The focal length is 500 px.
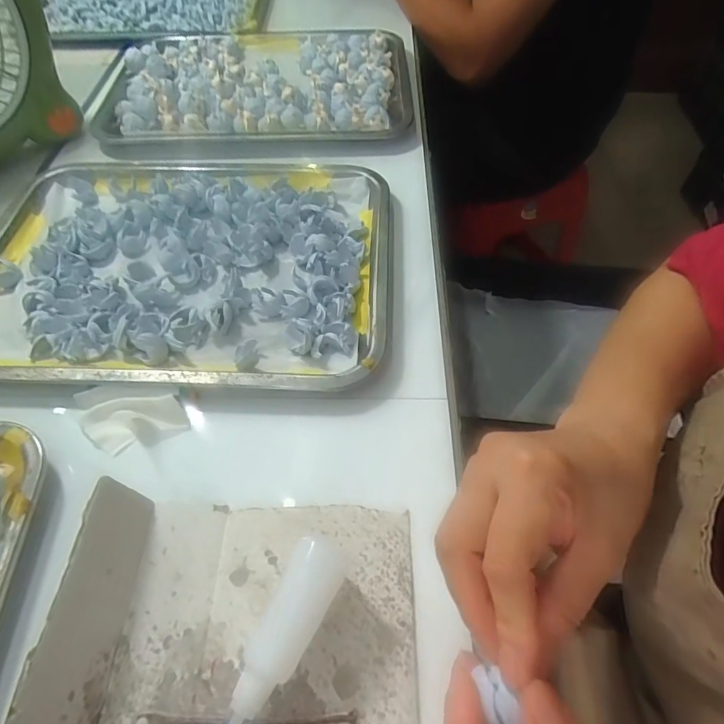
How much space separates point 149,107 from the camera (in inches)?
21.80

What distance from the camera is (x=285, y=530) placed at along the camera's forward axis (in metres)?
0.30

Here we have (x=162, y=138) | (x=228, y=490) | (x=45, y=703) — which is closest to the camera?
(x=45, y=703)

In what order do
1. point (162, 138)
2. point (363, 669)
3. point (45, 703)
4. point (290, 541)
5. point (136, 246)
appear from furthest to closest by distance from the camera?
point (162, 138), point (136, 246), point (290, 541), point (363, 669), point (45, 703)

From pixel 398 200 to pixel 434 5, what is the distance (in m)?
0.39

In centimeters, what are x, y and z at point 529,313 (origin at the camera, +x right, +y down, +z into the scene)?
(28.0, -8.2, 83.5)

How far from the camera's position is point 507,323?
829 mm

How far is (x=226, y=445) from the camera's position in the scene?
1.105 feet

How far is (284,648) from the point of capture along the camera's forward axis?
23.4 centimetres

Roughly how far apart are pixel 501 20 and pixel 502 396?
0.53 meters

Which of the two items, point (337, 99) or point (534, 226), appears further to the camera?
point (534, 226)

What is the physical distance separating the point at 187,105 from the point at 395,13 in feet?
1.13

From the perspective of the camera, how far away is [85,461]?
1.075ft

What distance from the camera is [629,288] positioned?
2.664 ft

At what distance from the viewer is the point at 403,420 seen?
1.135 ft

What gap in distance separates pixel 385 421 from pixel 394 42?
0.55 meters

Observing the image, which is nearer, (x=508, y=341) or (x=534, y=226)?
(x=508, y=341)

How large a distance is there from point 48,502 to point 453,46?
2.445ft

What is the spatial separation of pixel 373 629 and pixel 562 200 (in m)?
0.99

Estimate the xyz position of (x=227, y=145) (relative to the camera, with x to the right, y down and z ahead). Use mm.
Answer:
(-140, -225, 518)

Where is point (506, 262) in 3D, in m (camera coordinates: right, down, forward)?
(0.236, -0.162, 0.817)

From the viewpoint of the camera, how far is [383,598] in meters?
0.27

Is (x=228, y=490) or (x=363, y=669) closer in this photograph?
(x=363, y=669)
